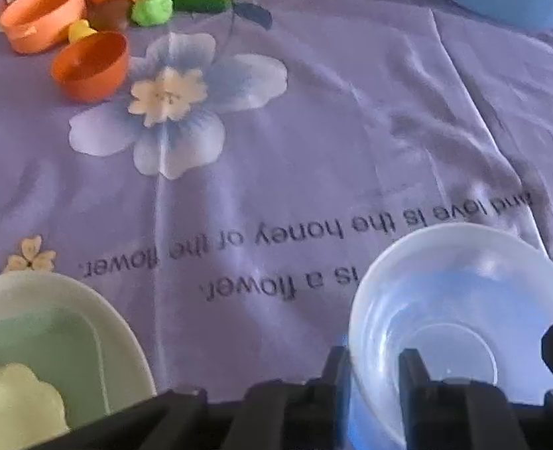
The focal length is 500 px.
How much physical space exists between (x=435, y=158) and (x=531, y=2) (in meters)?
0.208

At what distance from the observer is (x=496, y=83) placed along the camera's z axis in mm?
356

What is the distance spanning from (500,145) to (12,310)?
1.087 feet

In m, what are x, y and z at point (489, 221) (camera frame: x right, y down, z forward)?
(0.128, -0.003, 0.278)

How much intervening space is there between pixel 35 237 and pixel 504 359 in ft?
0.927

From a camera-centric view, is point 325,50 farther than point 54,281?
Yes

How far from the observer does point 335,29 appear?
0.407m

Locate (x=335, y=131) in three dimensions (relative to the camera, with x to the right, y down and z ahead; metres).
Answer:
(0.039, -0.064, 0.332)

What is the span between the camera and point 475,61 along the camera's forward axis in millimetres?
374

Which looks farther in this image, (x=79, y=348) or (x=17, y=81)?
(x=17, y=81)

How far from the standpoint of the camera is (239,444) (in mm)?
77

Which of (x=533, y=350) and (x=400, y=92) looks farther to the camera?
(x=400, y=92)

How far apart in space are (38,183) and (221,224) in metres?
0.148

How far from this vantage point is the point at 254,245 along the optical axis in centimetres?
28.0

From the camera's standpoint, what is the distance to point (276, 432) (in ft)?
0.266

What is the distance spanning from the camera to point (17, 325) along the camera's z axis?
0.248 metres

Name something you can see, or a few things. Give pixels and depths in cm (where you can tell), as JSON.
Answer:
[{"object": "white oval dish", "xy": [117, 339], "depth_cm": 23.1}, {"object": "clear plastic bowl", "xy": [461, 318]}, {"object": "green tray", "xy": [4, 346], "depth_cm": 24.3}]

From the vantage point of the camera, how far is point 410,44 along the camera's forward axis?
389 mm
